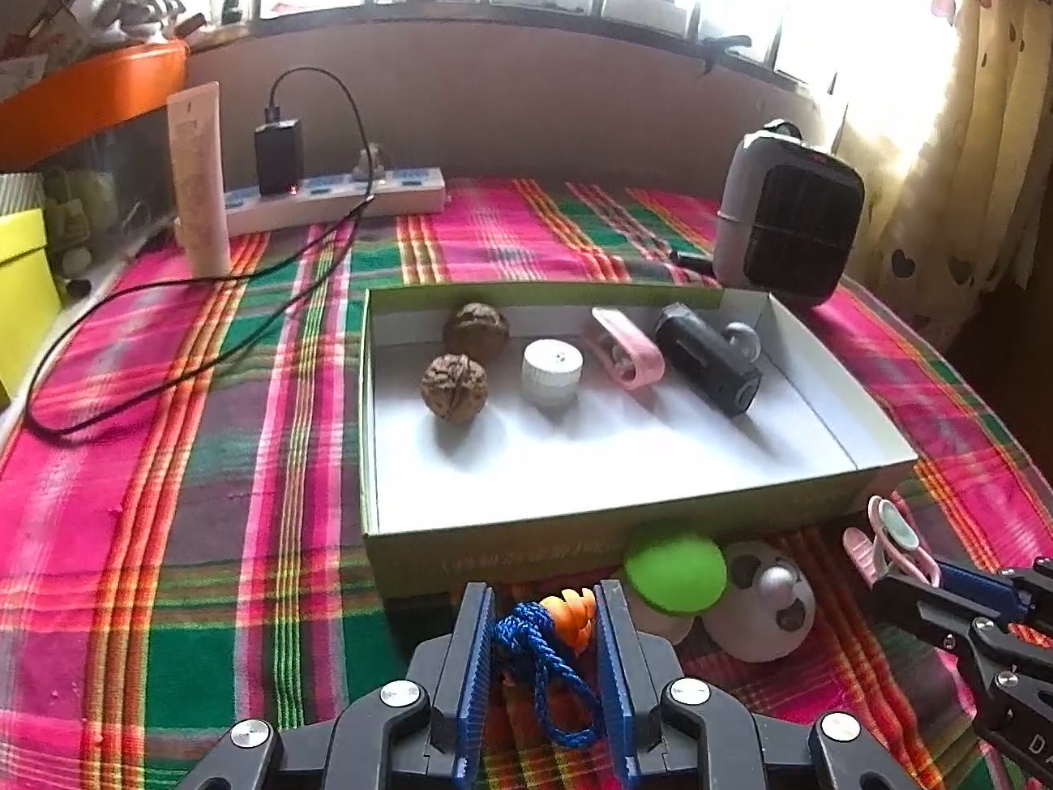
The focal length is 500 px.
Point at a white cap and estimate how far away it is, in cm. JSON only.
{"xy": [552, 371], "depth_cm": 21.7}
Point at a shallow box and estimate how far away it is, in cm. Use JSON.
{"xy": [824, 438], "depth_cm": 24.6}
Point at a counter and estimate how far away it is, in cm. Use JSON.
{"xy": [136, 568], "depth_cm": 14.4}
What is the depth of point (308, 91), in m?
0.411
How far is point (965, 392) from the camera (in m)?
0.339
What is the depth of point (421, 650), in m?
0.095
